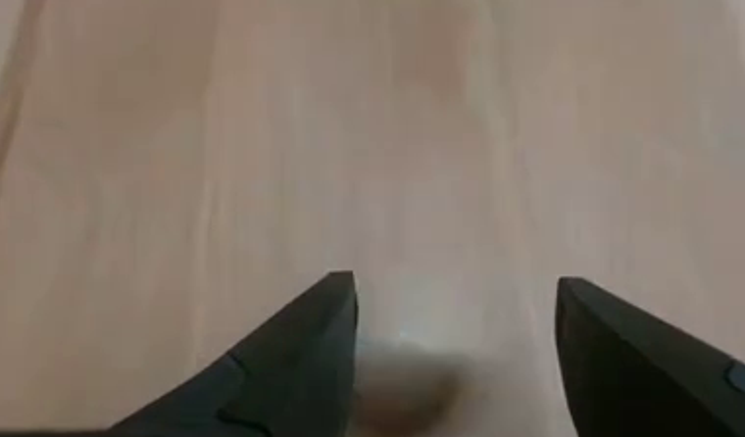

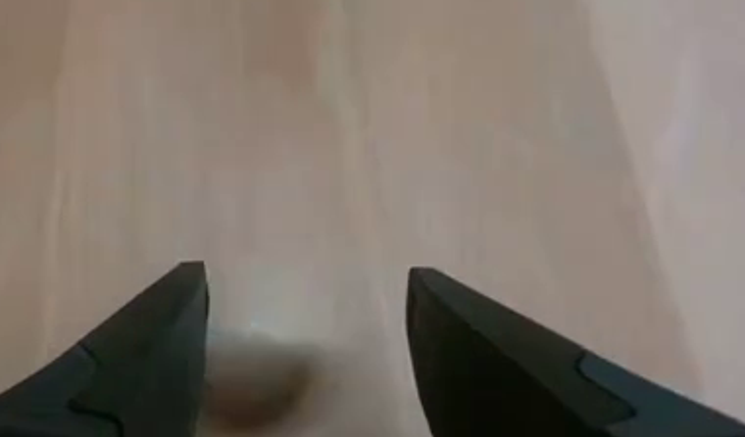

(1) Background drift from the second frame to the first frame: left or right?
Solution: right
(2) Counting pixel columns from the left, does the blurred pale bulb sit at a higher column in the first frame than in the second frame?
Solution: yes
